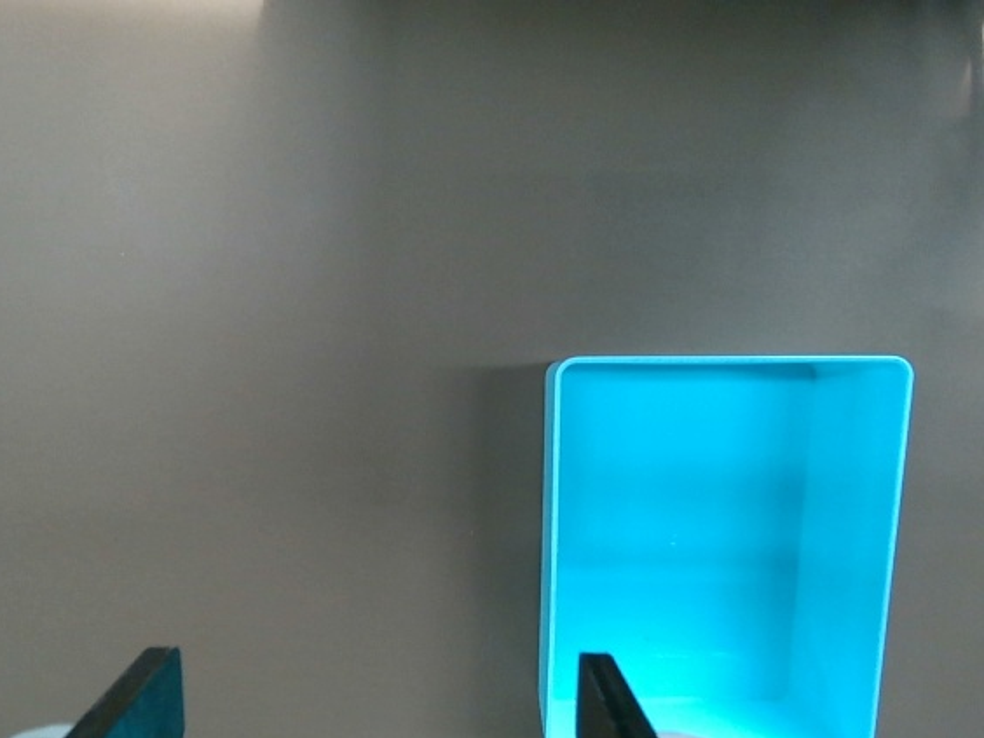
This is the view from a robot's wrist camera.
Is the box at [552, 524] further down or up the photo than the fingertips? up
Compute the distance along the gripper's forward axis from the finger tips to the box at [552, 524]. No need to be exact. 13 in
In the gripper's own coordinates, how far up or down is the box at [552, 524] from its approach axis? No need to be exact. down by 2 in
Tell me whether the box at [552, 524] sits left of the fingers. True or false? false
